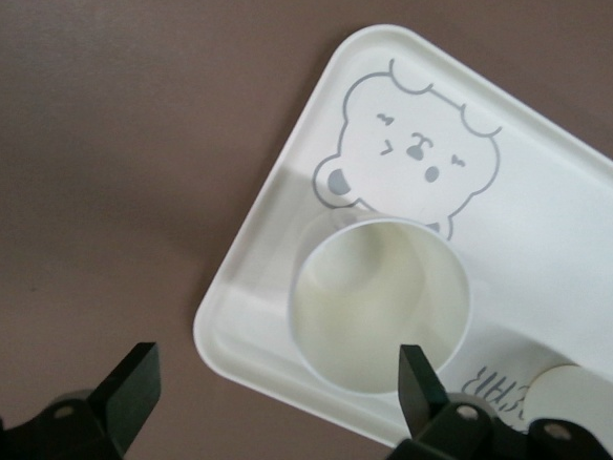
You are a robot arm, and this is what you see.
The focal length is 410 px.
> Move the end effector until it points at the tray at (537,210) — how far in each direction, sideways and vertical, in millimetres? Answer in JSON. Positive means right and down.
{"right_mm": 155, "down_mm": -56}
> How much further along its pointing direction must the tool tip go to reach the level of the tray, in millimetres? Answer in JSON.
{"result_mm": 92}
